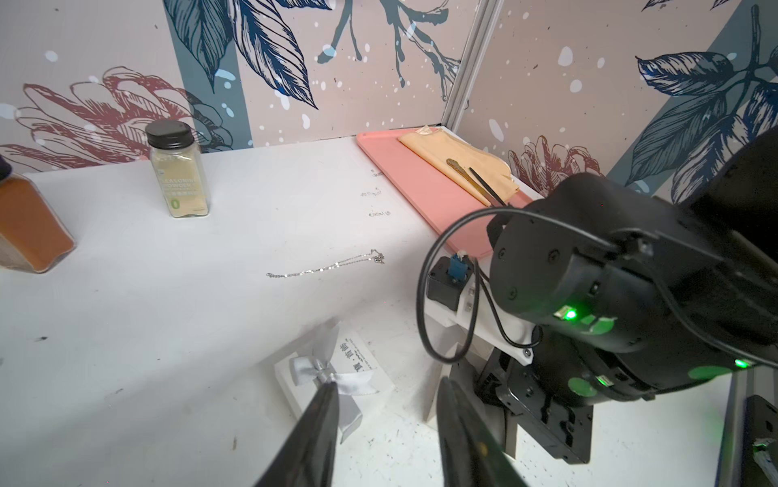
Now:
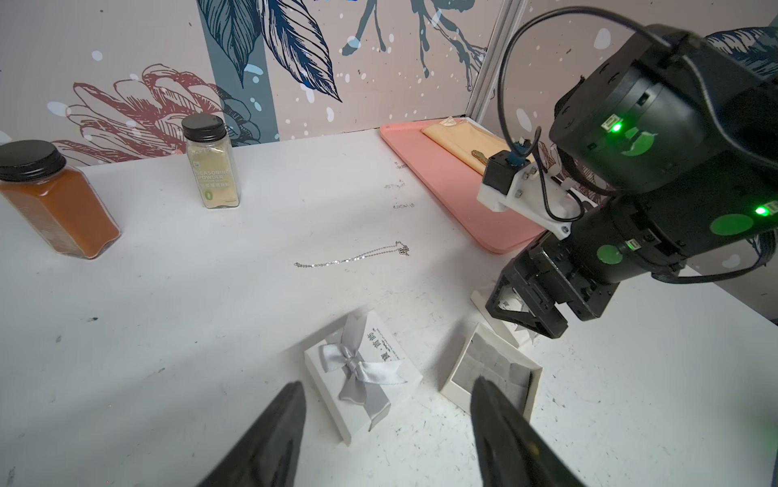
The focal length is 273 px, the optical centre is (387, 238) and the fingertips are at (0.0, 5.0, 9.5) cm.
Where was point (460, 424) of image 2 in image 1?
[432, 432]
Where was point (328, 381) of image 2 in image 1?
[298, 395]
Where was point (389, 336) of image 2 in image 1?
[362, 345]
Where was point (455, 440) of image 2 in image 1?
[427, 448]
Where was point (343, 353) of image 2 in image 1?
[315, 365]
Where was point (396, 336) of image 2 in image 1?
[369, 345]
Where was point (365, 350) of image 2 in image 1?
[337, 361]
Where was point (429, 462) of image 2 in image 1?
[402, 471]
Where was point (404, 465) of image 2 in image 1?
[376, 476]
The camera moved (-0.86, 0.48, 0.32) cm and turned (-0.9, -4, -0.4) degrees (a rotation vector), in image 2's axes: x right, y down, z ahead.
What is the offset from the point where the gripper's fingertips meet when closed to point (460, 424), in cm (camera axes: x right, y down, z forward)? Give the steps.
Match in image 1: (432, 432)
Lens distortion: small
With the camera's turn undone = (432, 432) rotated by (0.9, 4, 0.4) degrees = (450, 429)
Shift in x = 450 - 460 = -10 px
Pixels from centre = 450 - 387 = 63 px
Depth = (focal length * move right - pixels from centre * move ahead) / shift = (273 * (-0.86) - 63 * 0.32) / (-10) = (-234.78 - 20.16) / (-10) = -254.94 / (-10) = 25.5 cm
Right of the camera ≈ 6.8 cm
Down from the camera ≈ 16.3 cm
Offset = (right, down, depth) - fingertips = (6.8, 16.3, 25.5) - (0.0, 5.0, 9.5) = (6.8, 11.3, 16.0) cm
Would the fingertips close on that exact spot? no
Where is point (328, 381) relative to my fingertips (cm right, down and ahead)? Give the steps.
Match in image 1: (298, 395)
Lens distortion: small
With the camera's turn undone = (298, 395) rotated by (0.9, 4, 0.4) degrees = (318, 386)
Shift in x = 318 - 328 = -10 px
Pixels from centre = 318 - 387 = -69 px
Depth = (focal length * move right - pixels from centre * move ahead) / shift = (273 * (-0.86) - (-69) * 0.32) / (-10) = (-234.78 - (-22.08)) / (-10) = -212.7 / (-10) = 21.3 cm
Right of the camera ≈ -4.6 cm
Down from the camera ≈ 10.5 cm
Offset = (right, down, depth) - fingertips = (-4.6, 10.5, 21.3) - (0.0, 5.0, 9.5) = (-4.6, 5.5, 11.8) cm
Would the fingertips close on that exact spot? no
